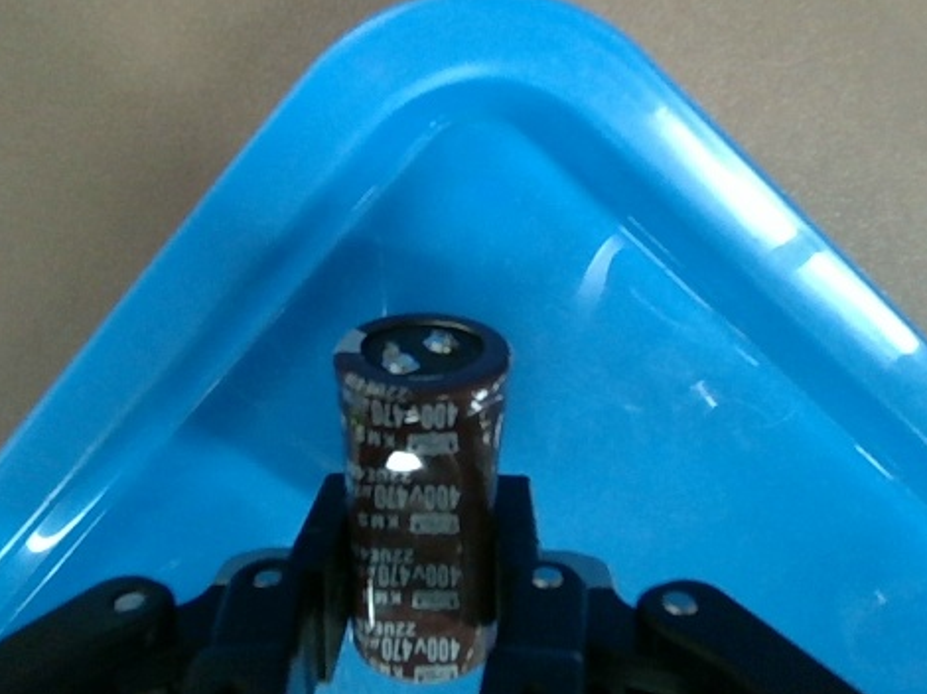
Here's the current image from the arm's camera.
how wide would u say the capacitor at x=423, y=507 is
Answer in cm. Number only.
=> 2.5
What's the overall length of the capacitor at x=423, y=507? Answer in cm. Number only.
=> 6.5
